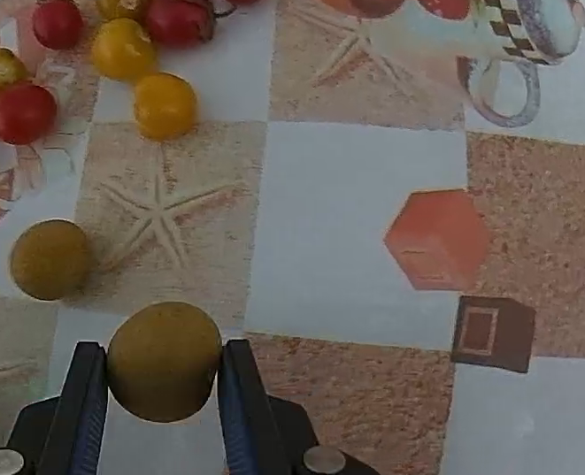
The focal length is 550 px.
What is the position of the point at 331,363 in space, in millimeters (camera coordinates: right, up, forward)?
(12, -37, 157)

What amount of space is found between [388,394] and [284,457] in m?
0.079

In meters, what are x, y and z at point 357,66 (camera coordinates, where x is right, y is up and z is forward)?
(0.023, 0.056, 0.175)

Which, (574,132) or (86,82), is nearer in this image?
(574,132)

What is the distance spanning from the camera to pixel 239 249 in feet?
0.547

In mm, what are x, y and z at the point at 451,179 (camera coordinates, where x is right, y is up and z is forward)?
(50, 17, 164)

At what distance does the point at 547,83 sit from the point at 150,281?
14.9cm

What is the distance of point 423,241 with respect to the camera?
0.529ft

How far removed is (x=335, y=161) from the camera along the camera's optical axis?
0.554 feet

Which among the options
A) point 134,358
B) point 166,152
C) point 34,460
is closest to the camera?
point 34,460

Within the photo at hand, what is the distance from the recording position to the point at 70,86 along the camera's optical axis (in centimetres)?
18.6

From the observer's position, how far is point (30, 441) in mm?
77

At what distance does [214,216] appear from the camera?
0.169 metres

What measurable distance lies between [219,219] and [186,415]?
0.071 m

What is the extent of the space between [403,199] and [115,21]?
0.365ft

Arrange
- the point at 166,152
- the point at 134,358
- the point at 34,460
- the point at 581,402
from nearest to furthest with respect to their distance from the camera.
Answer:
1. the point at 34,460
2. the point at 134,358
3. the point at 581,402
4. the point at 166,152

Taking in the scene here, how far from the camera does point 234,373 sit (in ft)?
0.335

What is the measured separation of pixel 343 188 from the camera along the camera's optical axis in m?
0.167

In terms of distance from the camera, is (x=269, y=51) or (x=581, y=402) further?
(x=269, y=51)

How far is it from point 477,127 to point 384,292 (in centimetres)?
6.0

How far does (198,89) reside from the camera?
179mm

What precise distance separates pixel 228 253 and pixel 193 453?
0.063 metres

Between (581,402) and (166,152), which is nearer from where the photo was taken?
(581,402)
